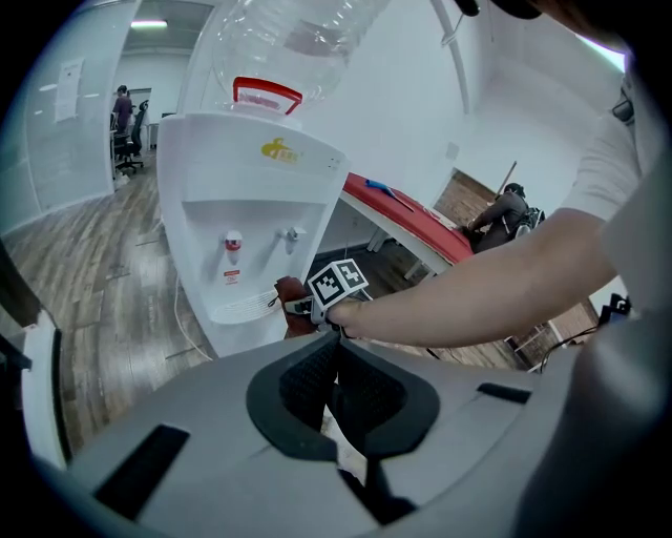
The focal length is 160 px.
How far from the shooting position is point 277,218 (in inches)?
10.61

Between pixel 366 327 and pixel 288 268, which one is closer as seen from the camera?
pixel 366 327

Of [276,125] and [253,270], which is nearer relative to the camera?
[276,125]

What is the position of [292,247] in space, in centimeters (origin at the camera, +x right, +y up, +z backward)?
(-8.4, 3.2, -30.5)

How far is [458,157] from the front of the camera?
1.51 m

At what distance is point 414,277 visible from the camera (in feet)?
5.76

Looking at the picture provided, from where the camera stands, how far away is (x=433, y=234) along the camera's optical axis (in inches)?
17.10

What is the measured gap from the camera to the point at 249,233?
0.842ft

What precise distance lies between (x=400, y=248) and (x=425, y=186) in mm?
920

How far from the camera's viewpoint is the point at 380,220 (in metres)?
0.48

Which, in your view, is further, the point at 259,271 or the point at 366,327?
the point at 259,271

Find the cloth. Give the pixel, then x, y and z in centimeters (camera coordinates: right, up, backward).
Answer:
(298, 325), at (-8.9, -15.0, -36.7)

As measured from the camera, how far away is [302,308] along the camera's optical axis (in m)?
0.32

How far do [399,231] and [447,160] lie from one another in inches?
82.33

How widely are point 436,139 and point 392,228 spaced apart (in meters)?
1.58

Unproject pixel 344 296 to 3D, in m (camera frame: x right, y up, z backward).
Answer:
(0.016, -0.054, -0.257)

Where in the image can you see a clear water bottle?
(299, 47)

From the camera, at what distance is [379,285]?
145.8 centimetres

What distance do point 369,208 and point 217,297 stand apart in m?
0.49
